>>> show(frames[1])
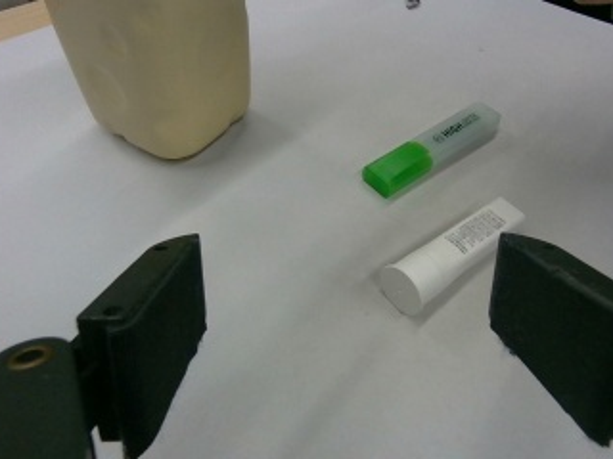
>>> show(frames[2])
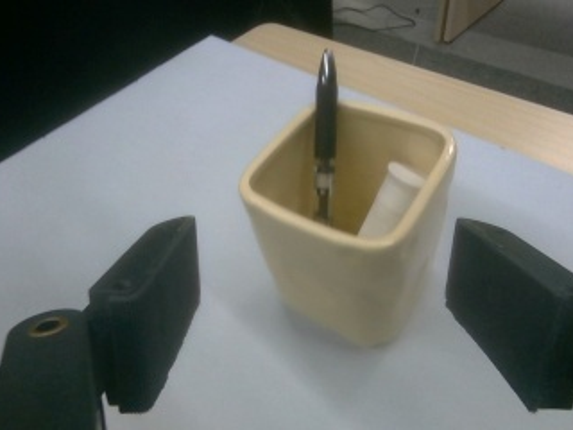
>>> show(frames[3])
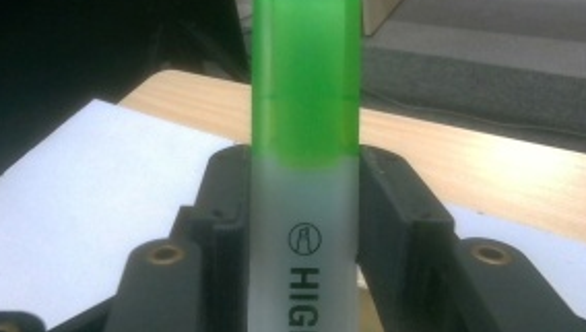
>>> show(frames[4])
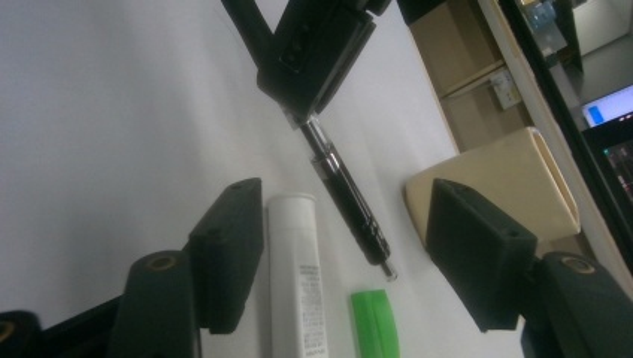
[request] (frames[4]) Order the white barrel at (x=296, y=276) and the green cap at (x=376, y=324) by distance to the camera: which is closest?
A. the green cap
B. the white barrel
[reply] B. the white barrel
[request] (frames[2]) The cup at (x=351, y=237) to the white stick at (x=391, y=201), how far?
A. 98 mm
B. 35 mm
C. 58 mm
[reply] C. 58 mm
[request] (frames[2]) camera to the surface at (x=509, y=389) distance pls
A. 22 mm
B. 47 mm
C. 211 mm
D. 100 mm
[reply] C. 211 mm
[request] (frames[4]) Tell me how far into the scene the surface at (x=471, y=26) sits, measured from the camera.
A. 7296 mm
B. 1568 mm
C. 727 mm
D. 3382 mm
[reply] B. 1568 mm
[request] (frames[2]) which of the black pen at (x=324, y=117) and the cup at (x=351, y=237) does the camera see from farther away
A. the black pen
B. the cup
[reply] A. the black pen
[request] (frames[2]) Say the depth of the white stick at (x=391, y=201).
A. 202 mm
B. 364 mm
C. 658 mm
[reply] A. 202 mm
